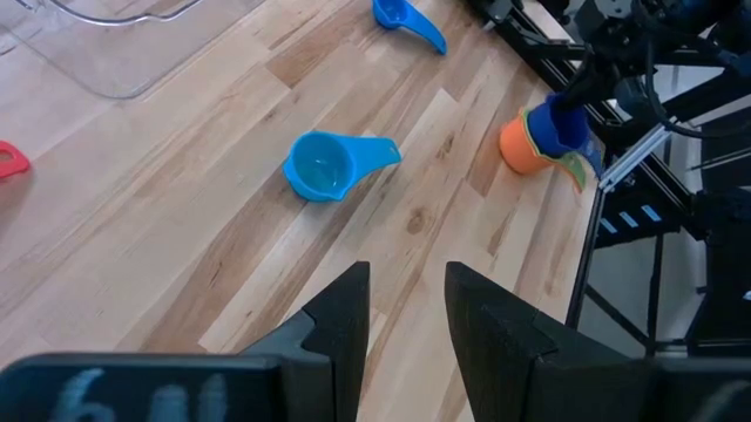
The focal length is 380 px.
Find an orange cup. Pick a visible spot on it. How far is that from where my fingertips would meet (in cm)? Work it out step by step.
Where the fingertips would meet: at (413, 280), depth ≈ 11.0 cm
Orange cup: at (522, 158), depth ≈ 51.7 cm
Ahead = object depth - fingertip depth = 51.7 - 11.0 = 40.7 cm
Right of the fingertips ≈ 18.7 cm
Down from the fingertips ≈ -9.5 cm
Total distance = √(ahead² + right² + down²) = √(40.7² + 18.7² + (-9.5)²) = 45.8 cm
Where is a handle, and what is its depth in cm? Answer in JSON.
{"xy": [418, 24], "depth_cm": 51.4}
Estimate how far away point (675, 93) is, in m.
0.597
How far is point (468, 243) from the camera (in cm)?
46.3
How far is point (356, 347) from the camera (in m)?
0.077
